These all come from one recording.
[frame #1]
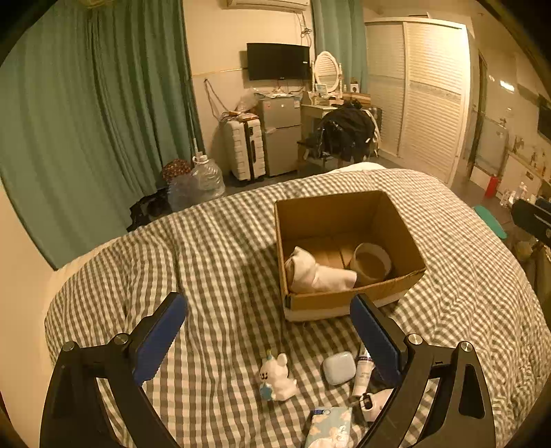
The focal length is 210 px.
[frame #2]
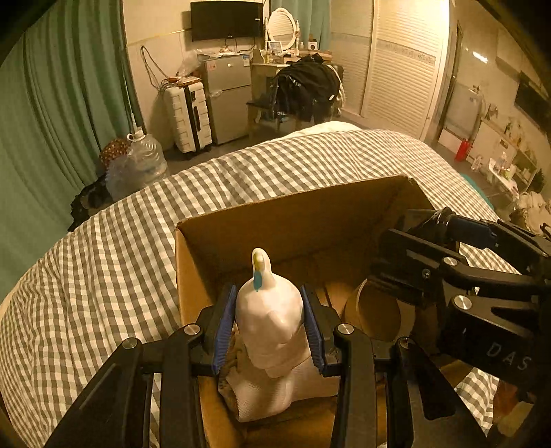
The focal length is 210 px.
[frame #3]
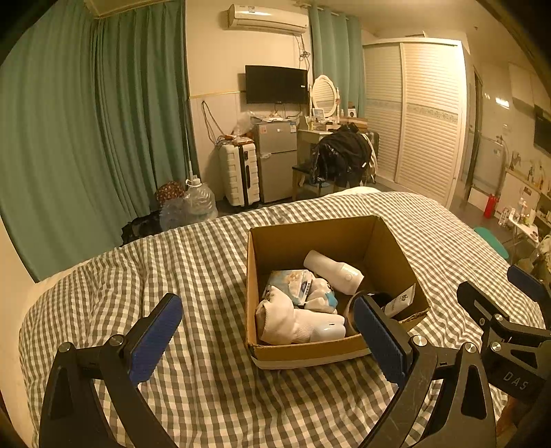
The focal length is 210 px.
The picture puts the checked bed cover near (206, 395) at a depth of 20.3 cm.
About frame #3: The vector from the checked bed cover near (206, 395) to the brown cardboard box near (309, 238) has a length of 26.9 cm.
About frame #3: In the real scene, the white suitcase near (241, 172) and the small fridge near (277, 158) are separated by 36.7 cm, point to point.
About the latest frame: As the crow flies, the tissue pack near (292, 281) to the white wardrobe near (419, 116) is 249.5 cm.
